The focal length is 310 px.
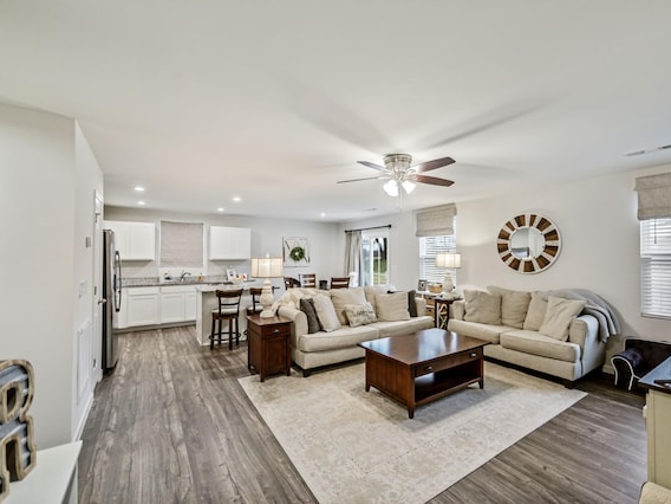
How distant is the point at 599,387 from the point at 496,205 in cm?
298

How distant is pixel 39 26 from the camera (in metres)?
1.48

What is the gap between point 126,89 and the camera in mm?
2017

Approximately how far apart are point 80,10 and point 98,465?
9.14 feet

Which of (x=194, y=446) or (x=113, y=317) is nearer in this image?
(x=194, y=446)

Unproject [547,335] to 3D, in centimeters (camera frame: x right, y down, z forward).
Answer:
(265, 104, 380)

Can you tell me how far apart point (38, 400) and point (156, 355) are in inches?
97.4

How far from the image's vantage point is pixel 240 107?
2217mm

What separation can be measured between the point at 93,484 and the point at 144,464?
11.4 inches

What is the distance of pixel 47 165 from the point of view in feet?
7.80

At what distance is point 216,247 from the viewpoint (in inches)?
288

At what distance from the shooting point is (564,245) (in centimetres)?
436

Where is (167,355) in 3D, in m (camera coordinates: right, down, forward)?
(-2.53, 1.56, 4.73)

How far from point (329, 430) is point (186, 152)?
9.77ft

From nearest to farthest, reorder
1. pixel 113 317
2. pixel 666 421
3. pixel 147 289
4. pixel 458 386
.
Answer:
pixel 666 421
pixel 458 386
pixel 113 317
pixel 147 289

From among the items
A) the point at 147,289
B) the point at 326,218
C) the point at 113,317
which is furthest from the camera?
the point at 326,218

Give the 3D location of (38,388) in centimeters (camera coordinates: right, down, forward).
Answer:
(-218, 100, 233)

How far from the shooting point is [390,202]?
591 centimetres

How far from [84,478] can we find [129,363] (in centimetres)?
253

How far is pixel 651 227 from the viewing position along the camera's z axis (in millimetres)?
3593

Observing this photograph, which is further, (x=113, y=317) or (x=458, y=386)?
(x=113, y=317)

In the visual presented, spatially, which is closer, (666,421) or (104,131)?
(666,421)

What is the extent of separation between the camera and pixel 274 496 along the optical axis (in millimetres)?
1954
